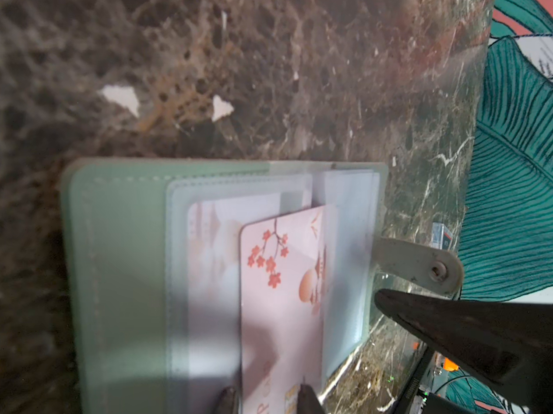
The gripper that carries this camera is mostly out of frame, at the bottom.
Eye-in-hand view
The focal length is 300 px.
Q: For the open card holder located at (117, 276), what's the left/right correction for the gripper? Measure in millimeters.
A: My estimate is 31 mm to the left.
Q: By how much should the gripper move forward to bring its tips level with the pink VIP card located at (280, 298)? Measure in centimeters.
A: 2.5 cm or so.
